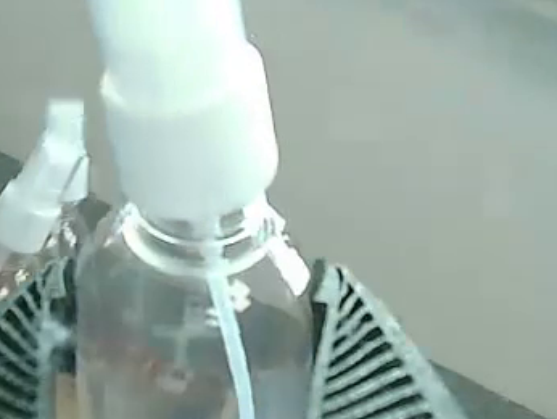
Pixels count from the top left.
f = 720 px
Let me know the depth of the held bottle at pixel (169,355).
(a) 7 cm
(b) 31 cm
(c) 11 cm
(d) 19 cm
(c) 11 cm
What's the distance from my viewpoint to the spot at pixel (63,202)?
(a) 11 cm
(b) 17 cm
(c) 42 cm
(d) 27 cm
(d) 27 cm
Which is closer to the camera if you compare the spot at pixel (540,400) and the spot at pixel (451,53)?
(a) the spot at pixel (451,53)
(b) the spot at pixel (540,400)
(a) the spot at pixel (451,53)
